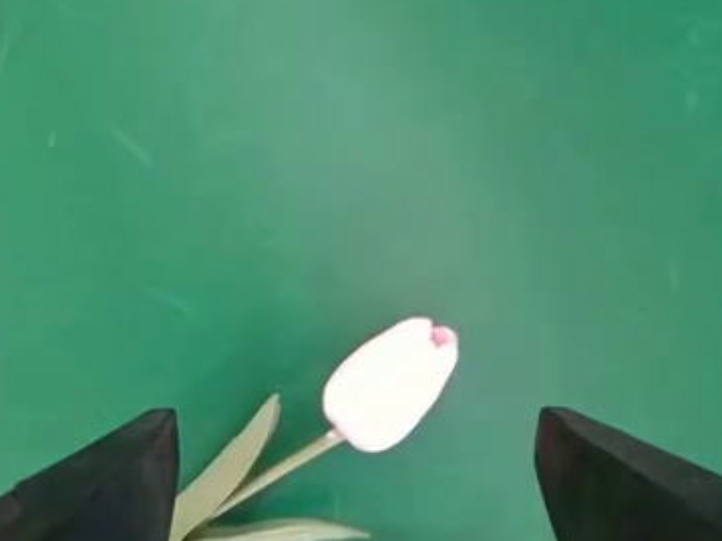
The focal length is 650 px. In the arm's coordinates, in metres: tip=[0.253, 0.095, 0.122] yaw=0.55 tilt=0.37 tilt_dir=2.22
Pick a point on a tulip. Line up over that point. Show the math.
Tulip: pixel (389, 383)
Where the gripper would land: (340, 385)
Offset right in the picture ≈ 0.016 m
Offset up in the picture ≈ 0.001 m
Picture right, in the arm's axes = (cos(yaw), sin(yaw)) = (cos(0.55), sin(0.55)) = (0.853, 0.523)
Picture up, in the arm's axes = (-sin(yaw), cos(yaw)) = (-0.523, 0.853)
Move = offset right × picture right + offset up × picture up = 0.016 × (0.853, 0.523) + 0.001 × (-0.523, 0.853) = (0.013, 0.009) m
Goal = tip + move = (0.253, 0.095) + (0.013, 0.009) = (0.266, 0.104) m
Distance to move = √(0.013² + 0.009²) = 0.016 m
Lined up already (within 0.02 m)? 0.016 < 0.02, so yes
